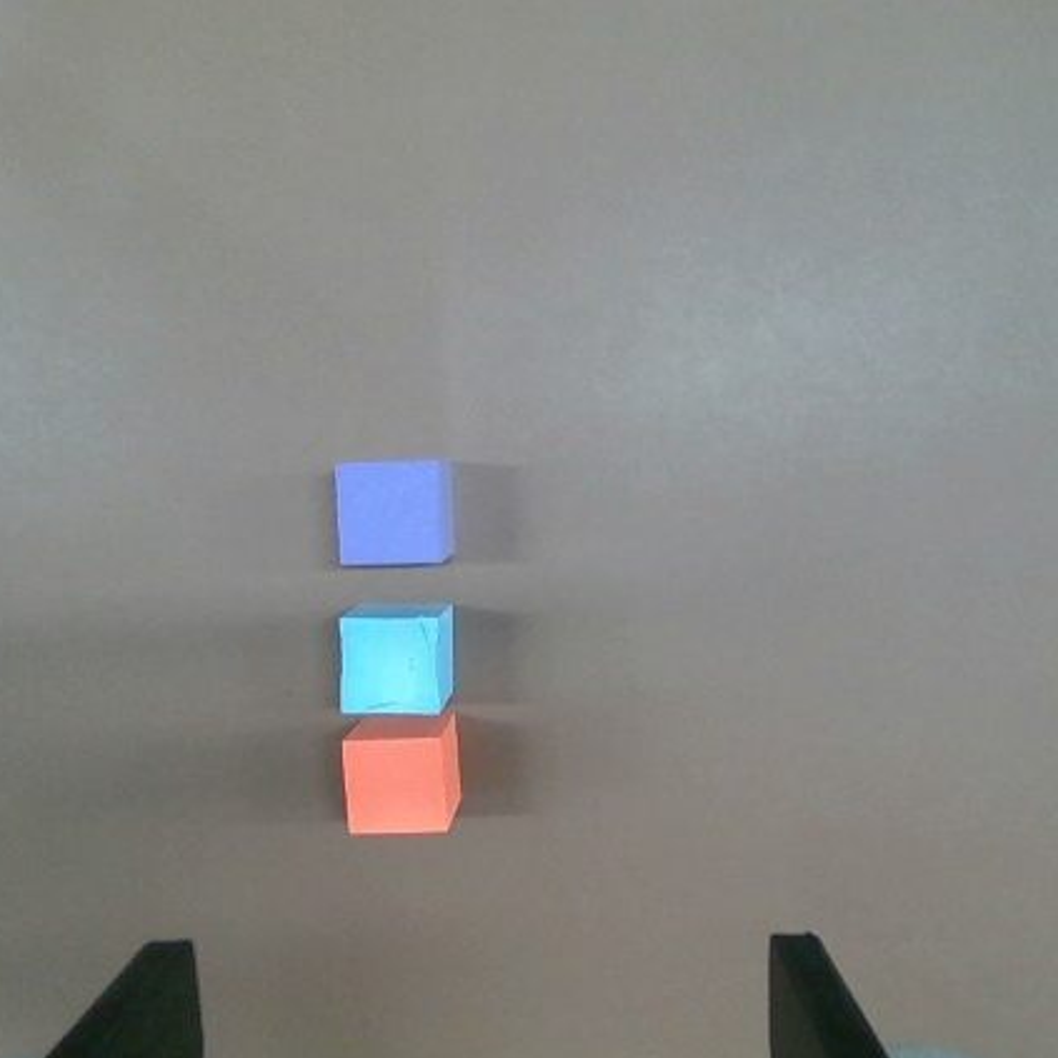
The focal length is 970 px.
the blue block at <396, 646> est. width = 0.067m
